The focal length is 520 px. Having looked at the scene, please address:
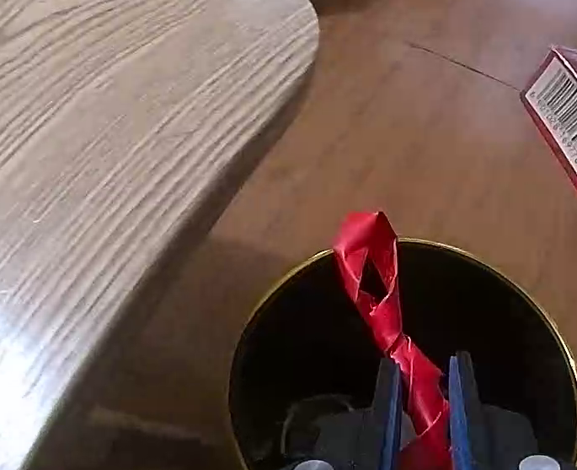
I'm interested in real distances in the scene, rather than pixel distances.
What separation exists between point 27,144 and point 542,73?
0.176 metres

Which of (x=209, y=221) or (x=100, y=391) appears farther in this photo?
(x=209, y=221)

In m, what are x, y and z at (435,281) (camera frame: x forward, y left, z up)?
(0.392, -0.114, -0.036)

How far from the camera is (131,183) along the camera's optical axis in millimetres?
161

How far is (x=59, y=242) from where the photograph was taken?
148 mm

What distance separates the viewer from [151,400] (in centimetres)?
55.6

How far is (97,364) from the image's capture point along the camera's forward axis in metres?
0.130

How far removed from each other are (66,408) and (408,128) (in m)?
0.779

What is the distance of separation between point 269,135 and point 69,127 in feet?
0.248

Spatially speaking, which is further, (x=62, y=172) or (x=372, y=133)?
(x=372, y=133)

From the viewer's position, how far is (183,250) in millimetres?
157

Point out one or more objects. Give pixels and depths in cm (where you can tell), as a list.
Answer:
- bin (407,421)
- ribbon (391,321): 12.6 cm

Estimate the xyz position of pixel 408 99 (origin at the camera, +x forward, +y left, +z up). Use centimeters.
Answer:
(86.9, -20.4, 23.9)

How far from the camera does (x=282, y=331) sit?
38.4cm

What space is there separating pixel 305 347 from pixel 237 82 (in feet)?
0.979

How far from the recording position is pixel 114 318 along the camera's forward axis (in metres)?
0.134

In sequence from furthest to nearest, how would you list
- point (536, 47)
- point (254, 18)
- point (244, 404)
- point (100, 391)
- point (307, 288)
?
point (536, 47) → point (307, 288) → point (244, 404) → point (254, 18) → point (100, 391)

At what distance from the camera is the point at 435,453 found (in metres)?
0.109
